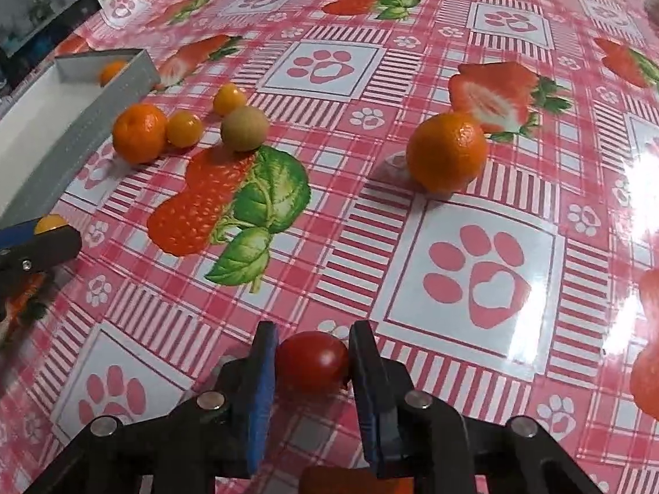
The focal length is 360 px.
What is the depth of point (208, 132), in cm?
21.7
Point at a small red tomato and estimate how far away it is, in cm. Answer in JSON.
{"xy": [312, 361], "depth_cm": 10.5}
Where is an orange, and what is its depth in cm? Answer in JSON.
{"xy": [447, 149], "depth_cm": 13.6}
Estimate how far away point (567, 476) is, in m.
0.045
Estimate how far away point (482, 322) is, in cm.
12.7
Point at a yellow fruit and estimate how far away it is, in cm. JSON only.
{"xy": [244, 128], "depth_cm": 18.2}
